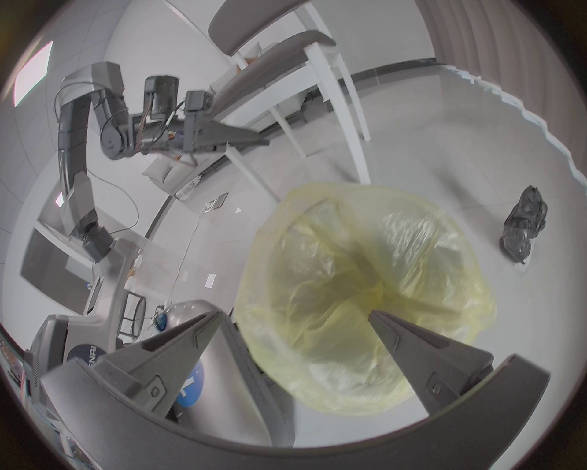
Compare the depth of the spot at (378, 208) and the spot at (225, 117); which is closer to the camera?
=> spot at (378, 208)
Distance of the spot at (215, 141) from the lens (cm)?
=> 18.8
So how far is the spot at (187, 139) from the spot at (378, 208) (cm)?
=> 26.6
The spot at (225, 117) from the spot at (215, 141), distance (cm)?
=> 21.4
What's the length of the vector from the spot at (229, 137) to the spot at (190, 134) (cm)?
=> 5.6
